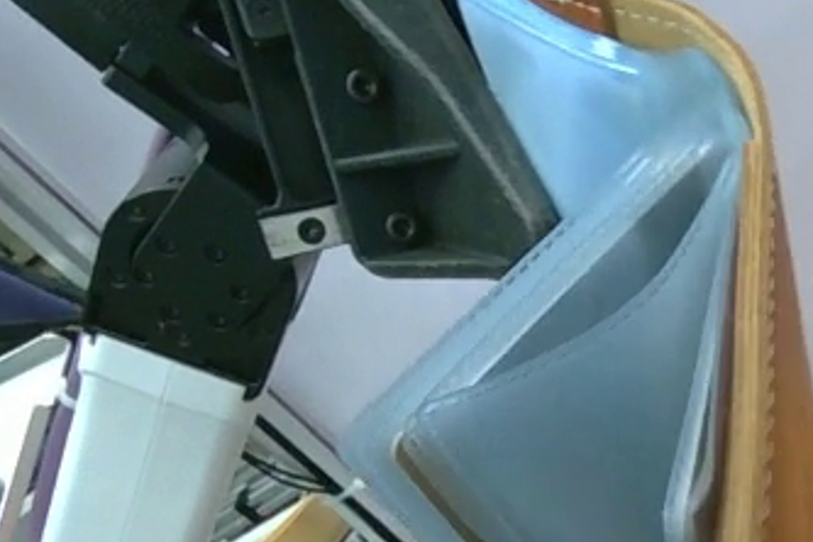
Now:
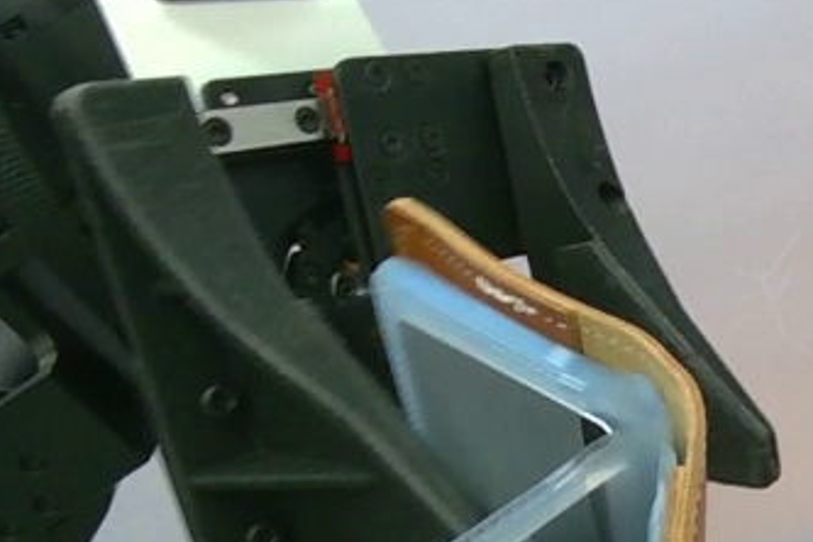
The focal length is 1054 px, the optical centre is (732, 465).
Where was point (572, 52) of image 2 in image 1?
out of view
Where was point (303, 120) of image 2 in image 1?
moved
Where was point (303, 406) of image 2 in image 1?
moved
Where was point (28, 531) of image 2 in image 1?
moved
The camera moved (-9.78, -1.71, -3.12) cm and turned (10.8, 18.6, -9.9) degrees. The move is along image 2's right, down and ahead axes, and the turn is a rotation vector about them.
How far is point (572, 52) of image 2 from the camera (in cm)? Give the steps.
In image 1: out of view, so can't triangulate
Estimated depth ≈ 25.8 cm
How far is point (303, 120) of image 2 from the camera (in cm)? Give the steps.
In image 1: it moved, so can't triangulate
Estimated depth ≈ 21.7 cm
